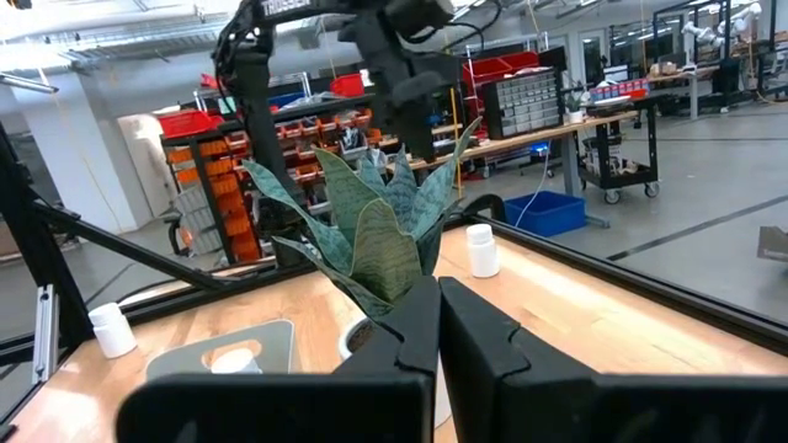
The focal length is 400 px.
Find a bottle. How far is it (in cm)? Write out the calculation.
Location: (483, 250)
Edges: (479, 224), (486, 277)
Apparent span = √((486 - 479)² + (277 - 224)²) = 53 px
Actual span ≈ 7.8 cm
Depth = focal length · actual span / apparent span = 400 · 7.8 / 53 = 58.9 cm
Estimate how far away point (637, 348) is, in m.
0.364
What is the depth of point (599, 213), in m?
3.044
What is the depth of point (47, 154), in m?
4.367
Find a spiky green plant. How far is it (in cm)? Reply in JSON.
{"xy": [378, 247], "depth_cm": 25.9}
